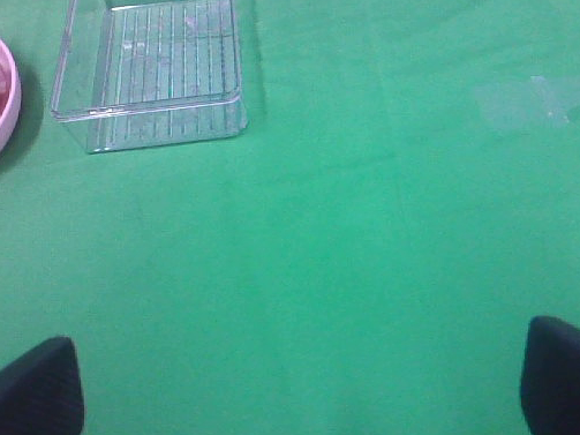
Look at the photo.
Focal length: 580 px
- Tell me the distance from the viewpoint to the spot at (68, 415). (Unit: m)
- 0.113 meters
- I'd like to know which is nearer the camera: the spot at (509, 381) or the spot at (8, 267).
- the spot at (509, 381)
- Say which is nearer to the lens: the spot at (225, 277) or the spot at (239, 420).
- the spot at (239, 420)
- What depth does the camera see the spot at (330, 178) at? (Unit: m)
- 0.399 meters
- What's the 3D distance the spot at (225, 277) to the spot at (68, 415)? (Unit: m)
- 0.249 meters
